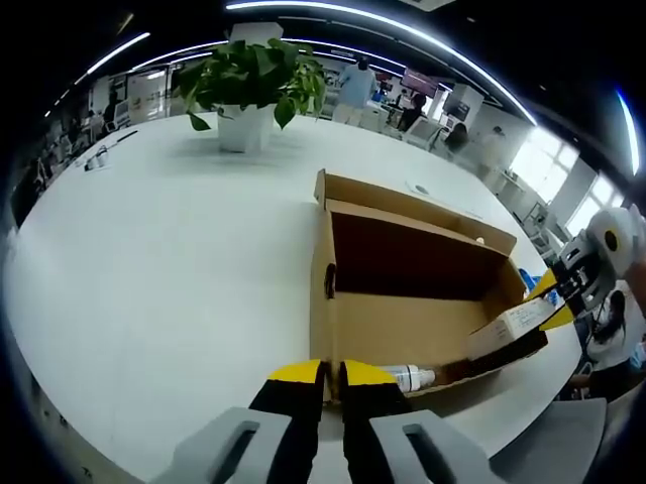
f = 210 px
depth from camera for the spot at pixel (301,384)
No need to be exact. 8 centimetres.
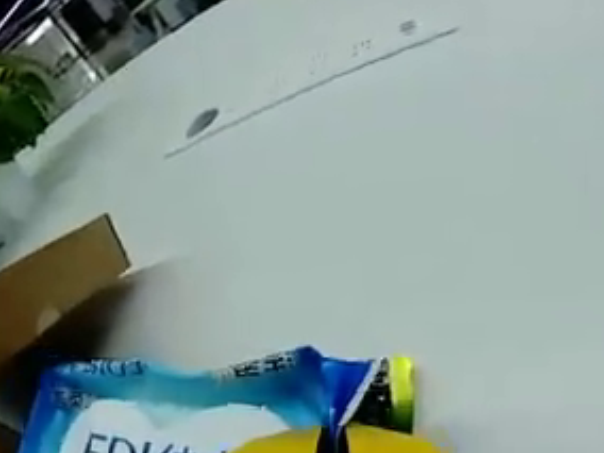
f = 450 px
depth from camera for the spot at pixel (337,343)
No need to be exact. 18 centimetres.
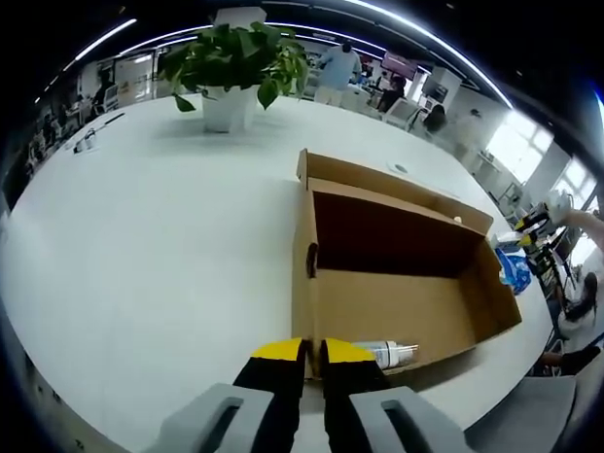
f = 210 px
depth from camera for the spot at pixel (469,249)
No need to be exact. 23 centimetres.
